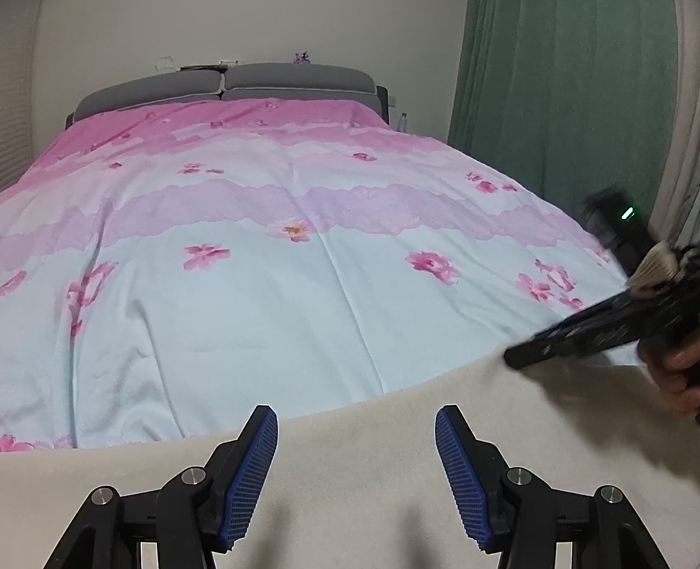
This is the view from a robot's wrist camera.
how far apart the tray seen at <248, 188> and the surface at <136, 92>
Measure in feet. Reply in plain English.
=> I can't find the tray in this picture.
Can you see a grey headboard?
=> yes
